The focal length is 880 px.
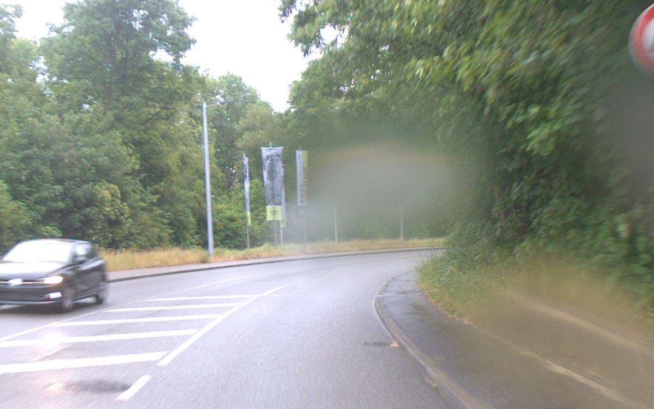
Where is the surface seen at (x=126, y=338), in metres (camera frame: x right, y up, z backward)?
(-3.09, -1.97, -13.41)

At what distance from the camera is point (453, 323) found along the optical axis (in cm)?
1525

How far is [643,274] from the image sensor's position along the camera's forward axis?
1102cm

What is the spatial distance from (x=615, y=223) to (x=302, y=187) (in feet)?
191

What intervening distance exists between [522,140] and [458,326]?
362cm

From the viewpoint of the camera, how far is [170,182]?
186 feet

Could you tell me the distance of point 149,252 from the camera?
148 feet

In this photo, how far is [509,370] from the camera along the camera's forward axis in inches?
381

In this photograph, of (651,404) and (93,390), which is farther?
(93,390)

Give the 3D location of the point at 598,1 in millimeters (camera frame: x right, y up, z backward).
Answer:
(2491, 1771, -8359)

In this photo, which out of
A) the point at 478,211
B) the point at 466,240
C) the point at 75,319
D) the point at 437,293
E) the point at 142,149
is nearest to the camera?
the point at 75,319

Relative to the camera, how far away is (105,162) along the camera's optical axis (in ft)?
141

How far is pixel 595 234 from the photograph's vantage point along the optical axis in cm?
1220

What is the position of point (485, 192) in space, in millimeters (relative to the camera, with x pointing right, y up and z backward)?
(3917, 268, -22067)

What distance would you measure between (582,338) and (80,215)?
3472cm

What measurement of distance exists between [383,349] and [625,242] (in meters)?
3.72

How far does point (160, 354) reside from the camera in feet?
38.3

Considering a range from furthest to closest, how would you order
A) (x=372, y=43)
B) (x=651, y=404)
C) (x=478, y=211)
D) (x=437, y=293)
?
1. (x=478, y=211)
2. (x=437, y=293)
3. (x=372, y=43)
4. (x=651, y=404)

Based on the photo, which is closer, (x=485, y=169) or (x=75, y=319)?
(x=75, y=319)

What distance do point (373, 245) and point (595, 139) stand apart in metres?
66.9

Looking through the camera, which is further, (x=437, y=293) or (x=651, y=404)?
(x=437, y=293)

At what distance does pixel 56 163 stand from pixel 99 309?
23.6 meters

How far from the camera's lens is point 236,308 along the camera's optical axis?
1974 cm
